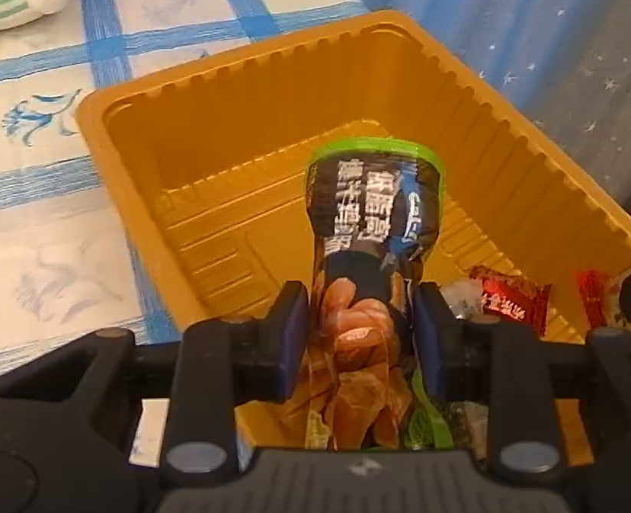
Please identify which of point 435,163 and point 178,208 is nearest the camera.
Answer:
point 435,163
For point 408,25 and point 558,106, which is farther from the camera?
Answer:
point 558,106
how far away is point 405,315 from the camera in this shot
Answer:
0.147 m
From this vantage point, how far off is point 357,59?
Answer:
0.337 m
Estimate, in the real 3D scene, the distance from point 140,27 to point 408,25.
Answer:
0.204 m
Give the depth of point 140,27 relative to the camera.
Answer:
0.393 m
